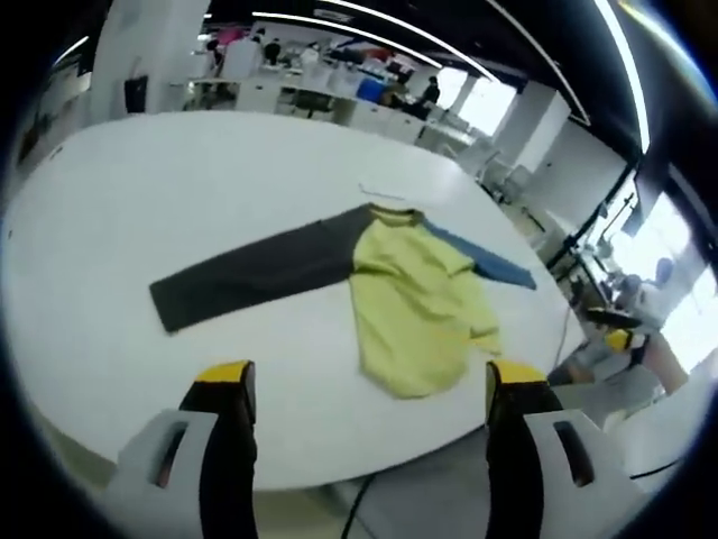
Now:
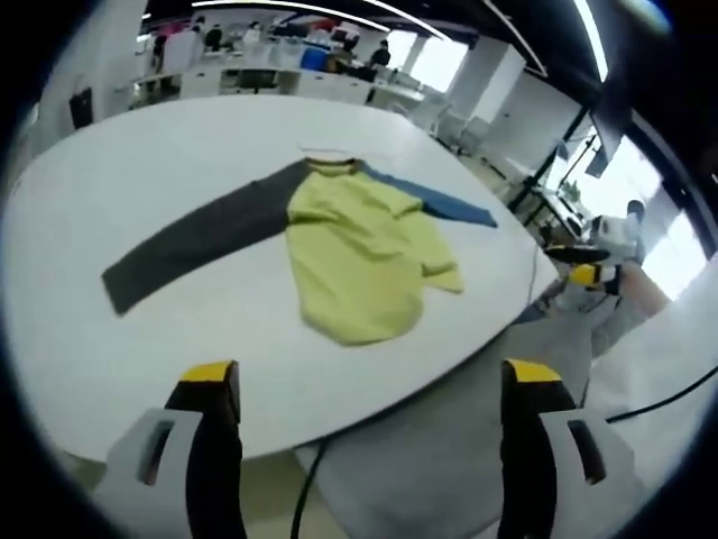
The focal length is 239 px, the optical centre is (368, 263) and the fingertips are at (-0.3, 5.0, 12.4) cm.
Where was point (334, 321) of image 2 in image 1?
[389, 374]
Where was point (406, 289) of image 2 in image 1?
[455, 350]
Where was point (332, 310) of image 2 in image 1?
[388, 364]
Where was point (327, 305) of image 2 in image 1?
[383, 359]
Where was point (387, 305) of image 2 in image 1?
[436, 364]
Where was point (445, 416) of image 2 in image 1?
[471, 464]
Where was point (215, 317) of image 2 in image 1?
[274, 355]
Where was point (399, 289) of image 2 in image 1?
[449, 350]
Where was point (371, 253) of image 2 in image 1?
[428, 312]
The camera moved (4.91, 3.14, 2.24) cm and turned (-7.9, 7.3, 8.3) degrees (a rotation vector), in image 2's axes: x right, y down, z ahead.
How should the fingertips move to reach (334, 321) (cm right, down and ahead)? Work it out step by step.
Match in image 1: (389, 374)
Lens distortion: too large to triangulate
Depth by eye ≈ 28.6 cm
Right of the camera ≈ -4.2 cm
Down from the camera ≈ 7.1 cm
Offset = (right, down, depth) − fingertips = (-4.2, 7.1, 28.6) − (-0.3, 5.0, 12.4) = (-3.9, 2.1, 16.2) cm
Between the fingers? no
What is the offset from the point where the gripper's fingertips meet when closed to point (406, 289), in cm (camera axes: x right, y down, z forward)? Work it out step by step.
Match in image 1: (455, 350)
Lens distortion: too large to triangulate
Depth by eye ≈ 33.9 cm
Right of the camera = (x − centre x) × depth ÷ focal length = (406 − 368) × 33.9 ÷ 239 = 5.4 cm
Down from the camera = (y − centre y) × depth ÷ focal length = (289 − 263) × 33.9 ÷ 239 = 3.7 cm
Offset = (right, down, depth) − fingertips = (5.4, 3.7, 33.9) − (-0.3, 5.0, 12.4) = (5.7, -1.3, 21.5) cm
Between the fingers? no
